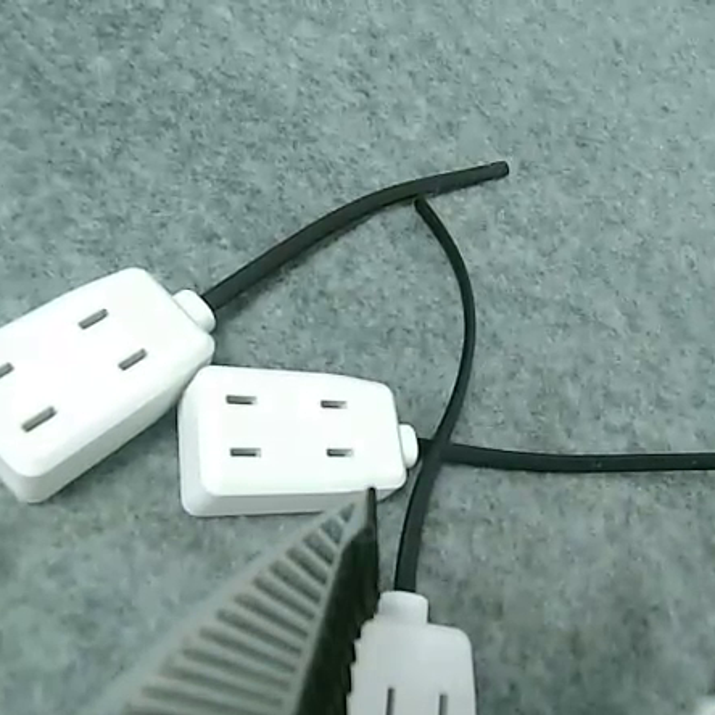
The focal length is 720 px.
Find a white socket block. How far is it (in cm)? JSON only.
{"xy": [58, 387], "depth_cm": 14.4}
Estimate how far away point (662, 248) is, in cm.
28.1
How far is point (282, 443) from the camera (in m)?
0.159
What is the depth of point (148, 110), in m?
0.204
